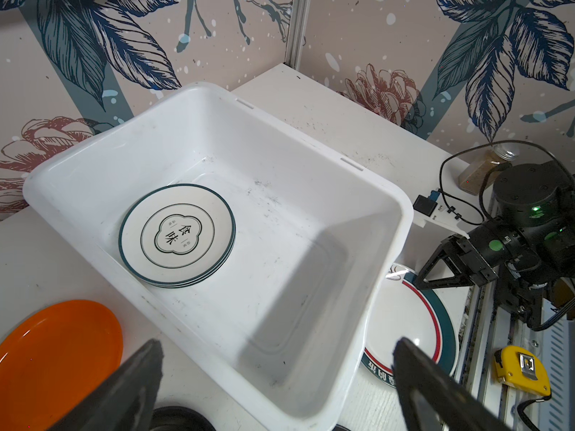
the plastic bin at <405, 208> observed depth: 13.6 in
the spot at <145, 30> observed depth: 17.5 in
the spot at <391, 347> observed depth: 15.2 in
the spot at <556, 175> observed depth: 11.8 in
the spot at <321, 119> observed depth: 26.5 in
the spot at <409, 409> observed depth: 3.4 in
